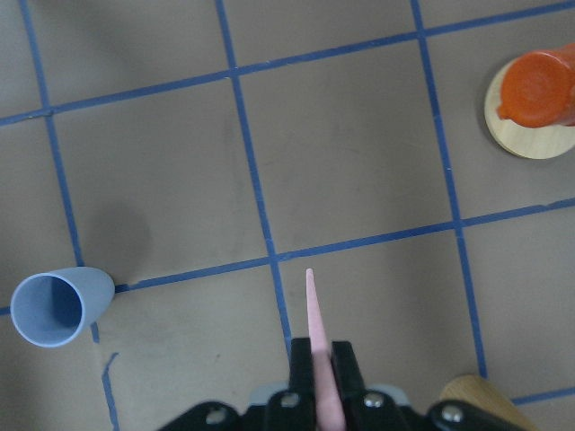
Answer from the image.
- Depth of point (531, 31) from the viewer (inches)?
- 19.9 inches
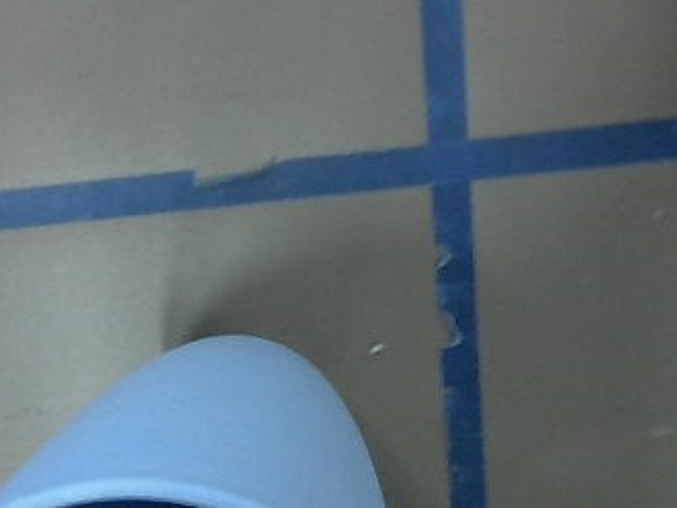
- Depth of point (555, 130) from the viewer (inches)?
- 9.2 inches
